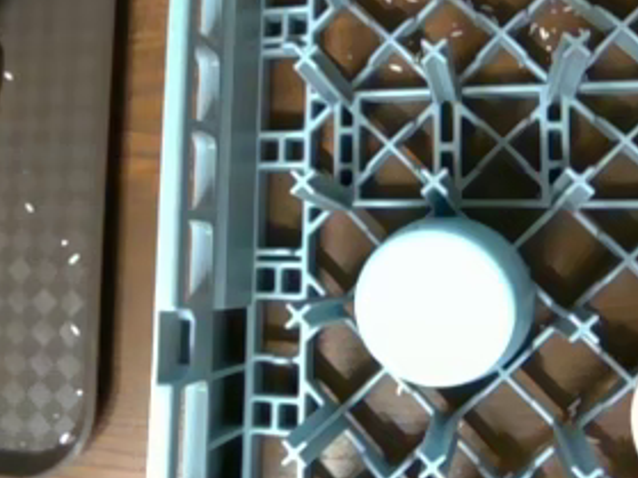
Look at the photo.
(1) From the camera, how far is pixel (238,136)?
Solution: about 366mm
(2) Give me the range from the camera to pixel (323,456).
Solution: about 383mm
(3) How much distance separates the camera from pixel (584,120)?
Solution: about 357mm
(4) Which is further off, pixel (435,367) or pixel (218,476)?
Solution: pixel (218,476)
